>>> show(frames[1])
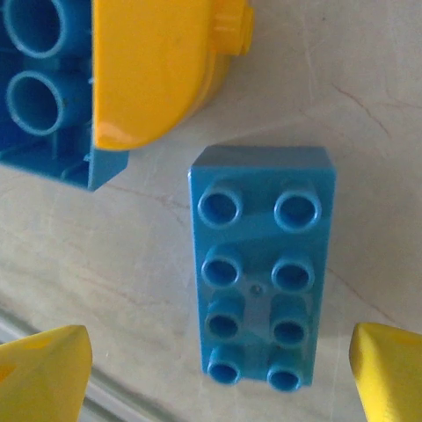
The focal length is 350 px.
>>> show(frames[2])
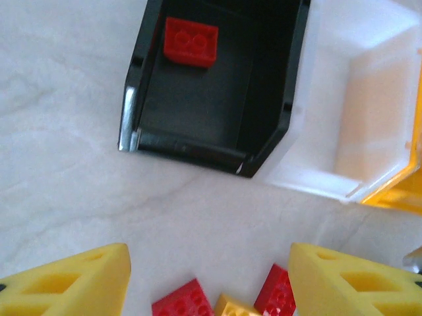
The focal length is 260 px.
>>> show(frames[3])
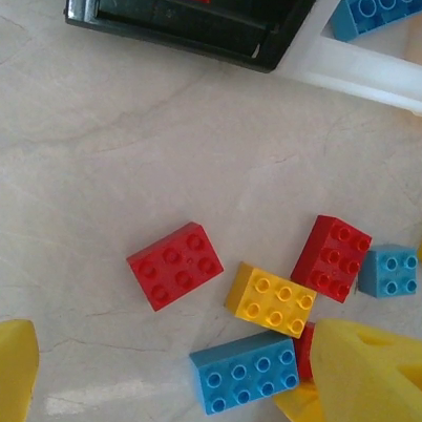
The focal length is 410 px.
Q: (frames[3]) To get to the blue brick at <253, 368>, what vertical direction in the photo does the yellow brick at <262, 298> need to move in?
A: Down
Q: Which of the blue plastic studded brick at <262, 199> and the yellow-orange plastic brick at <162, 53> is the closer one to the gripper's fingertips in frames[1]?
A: The blue plastic studded brick
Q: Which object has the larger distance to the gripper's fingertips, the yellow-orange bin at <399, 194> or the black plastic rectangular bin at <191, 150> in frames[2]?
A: The yellow-orange bin
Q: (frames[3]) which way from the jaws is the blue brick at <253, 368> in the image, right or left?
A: Right
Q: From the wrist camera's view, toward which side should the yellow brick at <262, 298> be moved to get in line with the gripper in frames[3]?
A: Left
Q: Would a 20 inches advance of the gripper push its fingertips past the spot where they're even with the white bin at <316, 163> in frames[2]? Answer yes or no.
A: Yes
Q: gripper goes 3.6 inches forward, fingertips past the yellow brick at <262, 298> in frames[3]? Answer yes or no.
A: No
